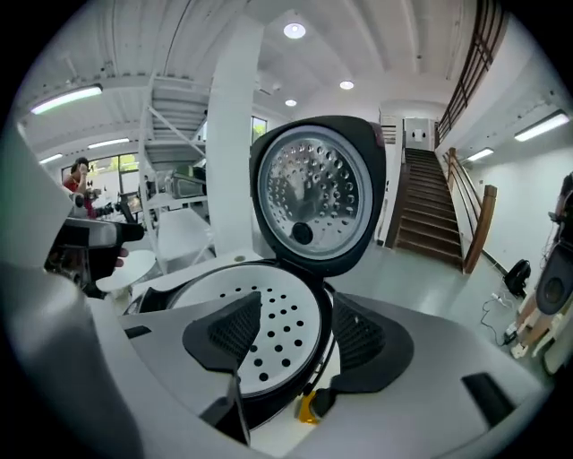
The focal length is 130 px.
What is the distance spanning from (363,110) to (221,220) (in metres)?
6.475

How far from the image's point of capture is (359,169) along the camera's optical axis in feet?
0.493

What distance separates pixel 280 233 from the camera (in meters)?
0.295

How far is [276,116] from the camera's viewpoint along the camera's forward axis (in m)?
5.410

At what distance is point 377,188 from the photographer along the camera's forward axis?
141 mm

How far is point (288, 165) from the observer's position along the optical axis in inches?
8.88

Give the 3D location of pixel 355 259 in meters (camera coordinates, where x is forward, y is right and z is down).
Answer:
(0.188, 0.093, 0.046)

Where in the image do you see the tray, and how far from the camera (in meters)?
[269,336], 0.173 meters

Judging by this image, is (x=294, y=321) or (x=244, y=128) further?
(x=244, y=128)

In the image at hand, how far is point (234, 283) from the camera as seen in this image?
0.850 ft

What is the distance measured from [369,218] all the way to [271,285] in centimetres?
22.4

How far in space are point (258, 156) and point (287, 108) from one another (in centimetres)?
783.1

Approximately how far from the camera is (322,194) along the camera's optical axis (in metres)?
0.204

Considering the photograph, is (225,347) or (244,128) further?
(244,128)

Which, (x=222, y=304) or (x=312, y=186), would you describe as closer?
(x=222, y=304)

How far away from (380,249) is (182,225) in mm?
2871

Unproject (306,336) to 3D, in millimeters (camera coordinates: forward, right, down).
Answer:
(168, 19, 159)

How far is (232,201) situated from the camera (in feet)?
2.824
